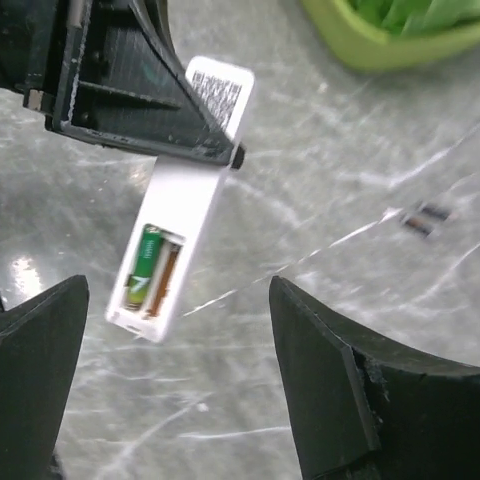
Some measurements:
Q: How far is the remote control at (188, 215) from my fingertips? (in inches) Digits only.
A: 2.4
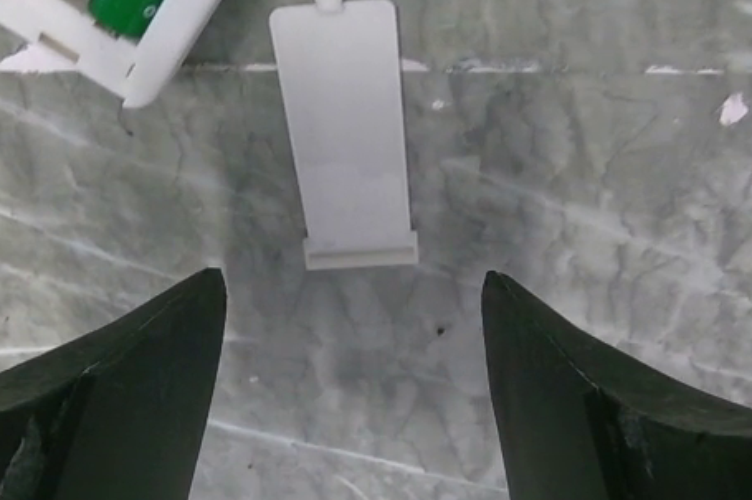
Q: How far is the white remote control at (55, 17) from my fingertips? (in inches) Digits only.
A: 3.2
